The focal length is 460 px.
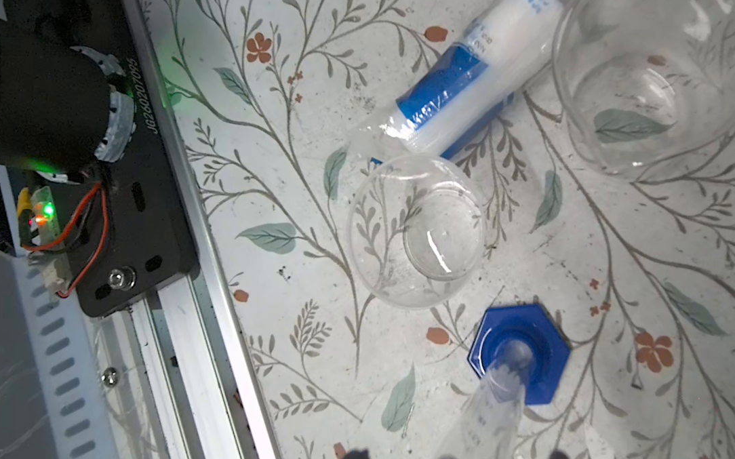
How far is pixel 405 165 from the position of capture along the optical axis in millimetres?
218

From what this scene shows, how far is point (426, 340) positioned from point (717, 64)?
0.167 m

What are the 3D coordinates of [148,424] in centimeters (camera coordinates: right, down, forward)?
(-10.9, 9.4, 26.6)

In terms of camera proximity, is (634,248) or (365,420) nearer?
(634,248)

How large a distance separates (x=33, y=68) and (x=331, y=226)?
0.477ft

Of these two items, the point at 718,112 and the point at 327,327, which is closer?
the point at 718,112

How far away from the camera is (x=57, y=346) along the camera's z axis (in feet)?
0.976

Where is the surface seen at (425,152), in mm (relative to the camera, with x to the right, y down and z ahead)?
(25, -30, 187)

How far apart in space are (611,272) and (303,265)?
0.145m

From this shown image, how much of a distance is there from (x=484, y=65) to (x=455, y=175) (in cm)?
4.4

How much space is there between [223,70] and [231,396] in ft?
0.527

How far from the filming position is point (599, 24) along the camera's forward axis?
18.1cm

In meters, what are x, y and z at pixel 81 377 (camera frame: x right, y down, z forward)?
(-0.152, 0.076, 0.289)

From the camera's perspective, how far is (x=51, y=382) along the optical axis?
29.7 centimetres

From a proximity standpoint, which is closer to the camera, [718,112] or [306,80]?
[718,112]

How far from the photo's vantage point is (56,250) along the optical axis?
0.928ft

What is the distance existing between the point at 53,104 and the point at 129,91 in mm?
40

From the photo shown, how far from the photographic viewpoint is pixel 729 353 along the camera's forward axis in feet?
0.514

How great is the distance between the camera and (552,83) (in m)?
0.190

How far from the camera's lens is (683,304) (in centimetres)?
16.5

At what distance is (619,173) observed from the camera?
177mm

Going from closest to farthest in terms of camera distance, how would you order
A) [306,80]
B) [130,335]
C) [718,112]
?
[718,112] → [306,80] → [130,335]

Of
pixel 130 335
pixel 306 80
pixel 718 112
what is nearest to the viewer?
pixel 718 112
